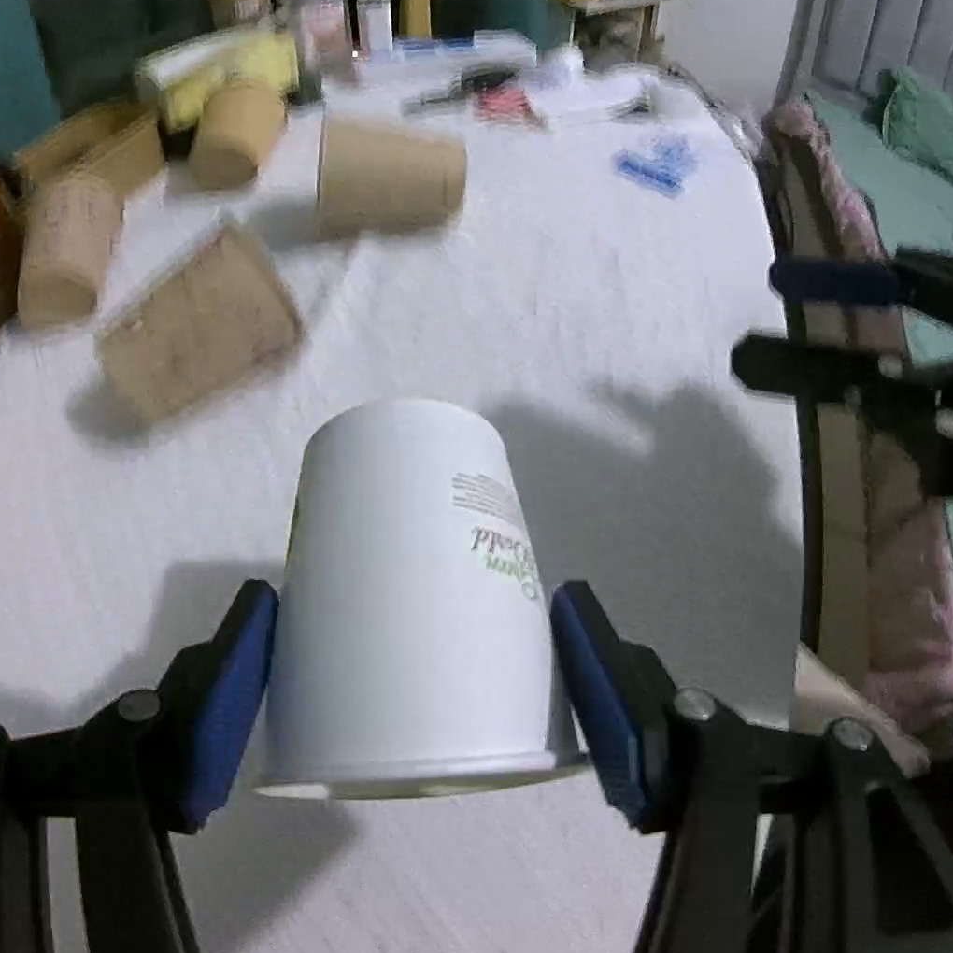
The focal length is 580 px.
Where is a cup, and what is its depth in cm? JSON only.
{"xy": [416, 673], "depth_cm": 8.4}
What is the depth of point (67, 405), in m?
0.27
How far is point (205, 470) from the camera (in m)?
0.25
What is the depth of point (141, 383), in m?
0.22
